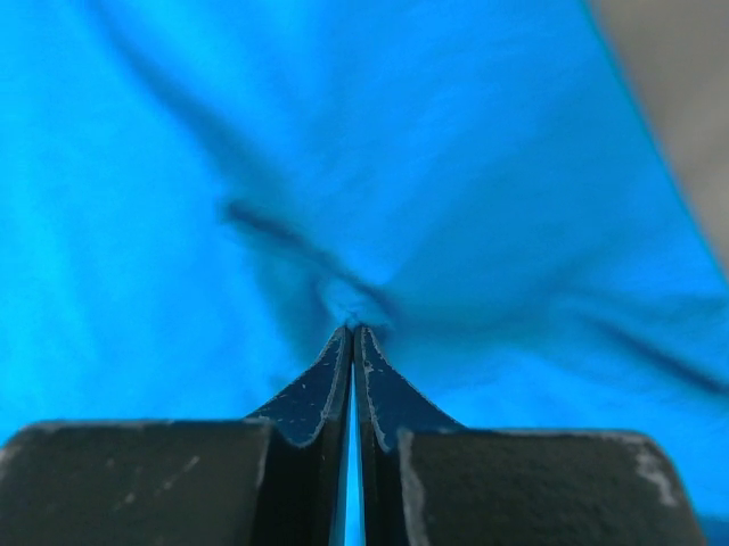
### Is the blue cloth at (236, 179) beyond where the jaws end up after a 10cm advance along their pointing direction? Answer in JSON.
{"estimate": false}

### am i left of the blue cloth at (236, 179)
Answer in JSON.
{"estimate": false}

